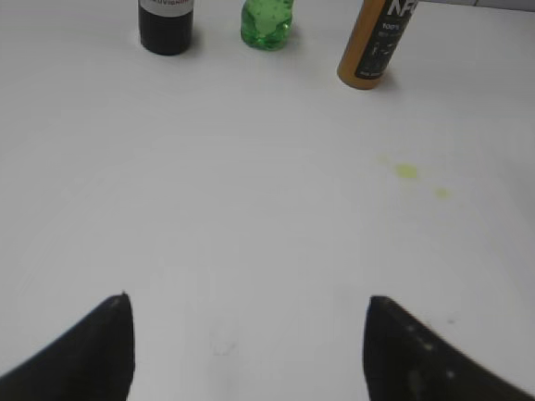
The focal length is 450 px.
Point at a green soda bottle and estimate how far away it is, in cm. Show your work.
Pixel: (267, 18)
Edges: (242, 25), (291, 25)
Apparent size = 291 - 242 = 49 px
True size ~ 5.5 cm
Depth = focal length * true size / apparent size = 450 * 5.5 / 49 = 50.5 cm
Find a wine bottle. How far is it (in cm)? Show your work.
Pixel: (166, 20)
Edges: (140, 27), (192, 27)
Apparent size = 192 - 140 = 52 px
True size ~ 5.5 cm
Depth = focal length * true size / apparent size = 450 * 5.5 / 52 = 47.6 cm
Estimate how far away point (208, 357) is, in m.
0.313
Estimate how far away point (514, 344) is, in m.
0.339
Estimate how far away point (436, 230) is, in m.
0.395
